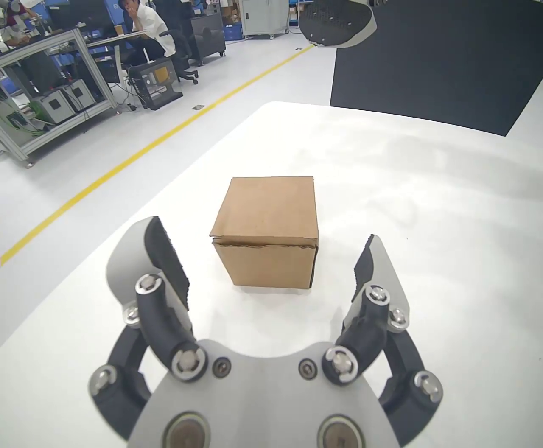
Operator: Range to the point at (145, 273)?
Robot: 3.1 inches
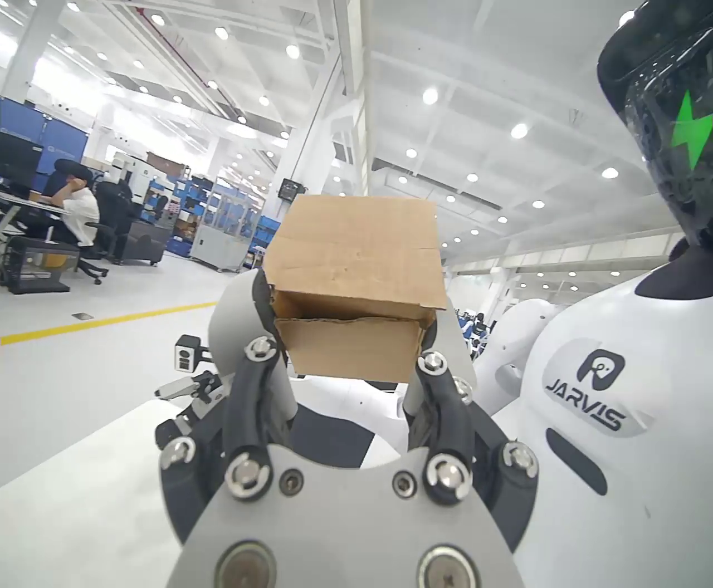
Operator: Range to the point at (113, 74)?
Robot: 211.1 inches
